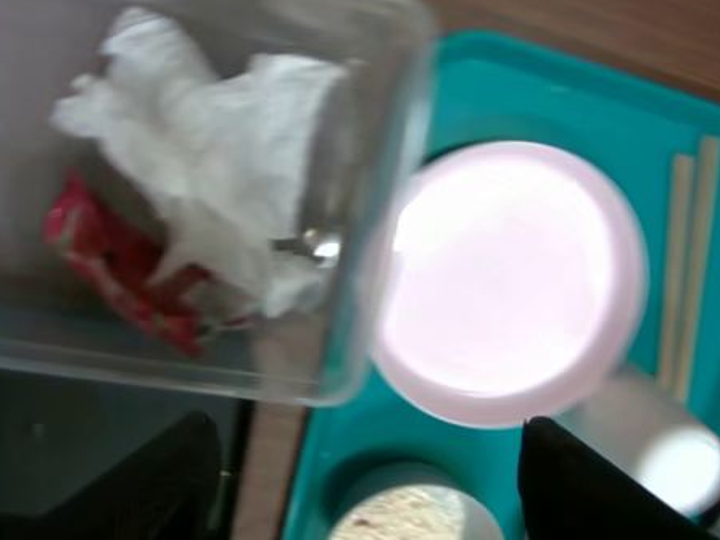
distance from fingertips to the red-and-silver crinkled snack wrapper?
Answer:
22 centimeters.
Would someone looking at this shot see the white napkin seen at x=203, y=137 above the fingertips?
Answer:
Yes.
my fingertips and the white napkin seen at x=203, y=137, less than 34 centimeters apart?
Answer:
Yes.
